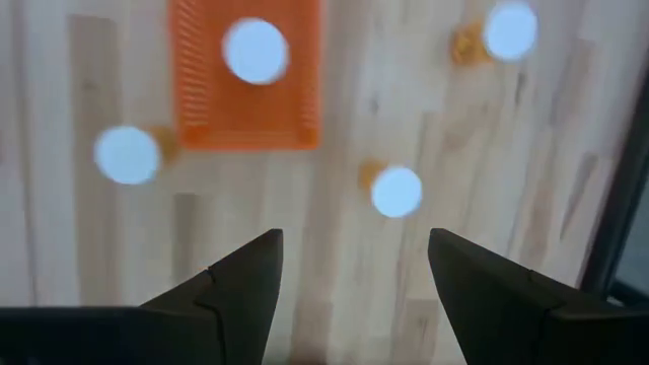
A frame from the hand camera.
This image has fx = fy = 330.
quick q: the surface at <570, 93> farther from cam than the surface at <33, 27>? Answer yes or no. yes
I want the one farther from the camera, the surface at <398, 251> or the surface at <154, 97>. surface at <398, 251>
i need the depth for the surface at <64, 151>
(Unit: m) Round it. 0.30
